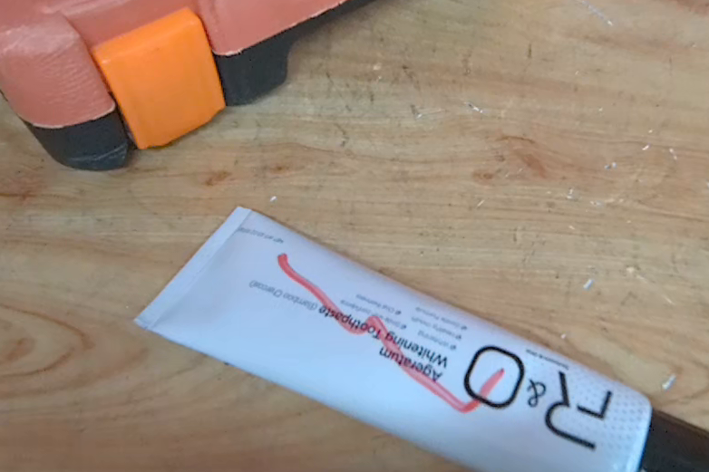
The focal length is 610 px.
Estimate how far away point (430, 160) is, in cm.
22.6
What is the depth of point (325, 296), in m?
0.17
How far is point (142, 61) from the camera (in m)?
0.19
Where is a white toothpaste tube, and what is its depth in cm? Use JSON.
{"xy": [267, 302], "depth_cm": 17.6}
